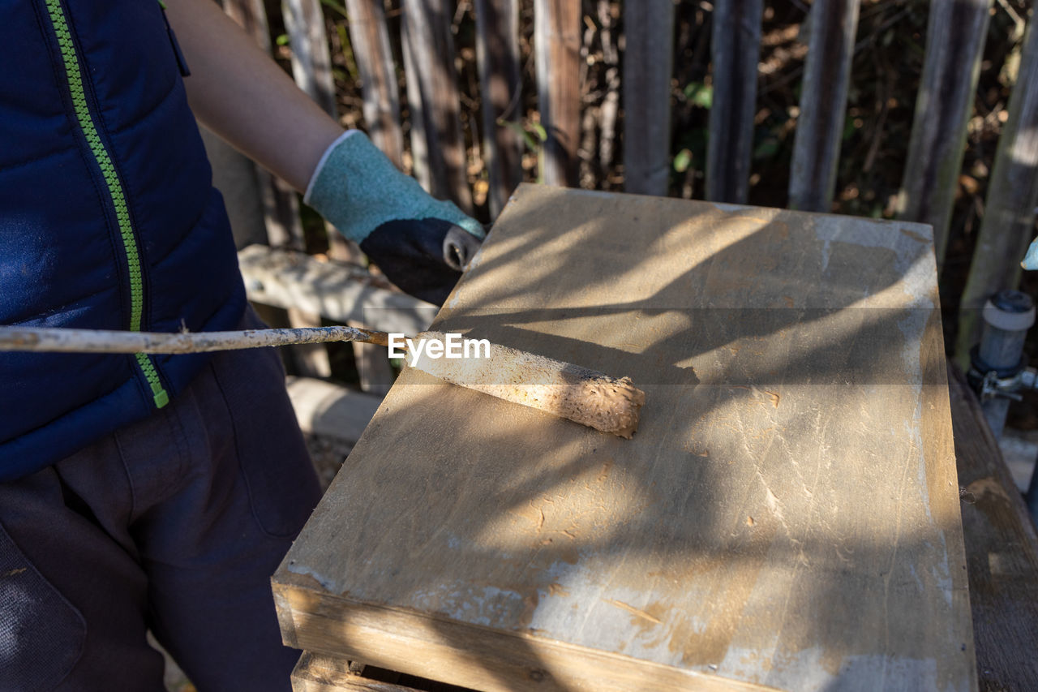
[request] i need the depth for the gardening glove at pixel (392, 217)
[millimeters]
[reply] 1072
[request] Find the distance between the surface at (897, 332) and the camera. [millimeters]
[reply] 870
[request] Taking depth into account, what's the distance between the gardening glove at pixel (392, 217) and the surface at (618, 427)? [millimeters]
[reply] 382
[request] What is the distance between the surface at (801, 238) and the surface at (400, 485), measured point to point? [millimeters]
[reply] 415
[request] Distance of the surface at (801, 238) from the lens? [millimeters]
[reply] 962
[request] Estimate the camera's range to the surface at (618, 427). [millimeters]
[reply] 790
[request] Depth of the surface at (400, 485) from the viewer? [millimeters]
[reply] 774
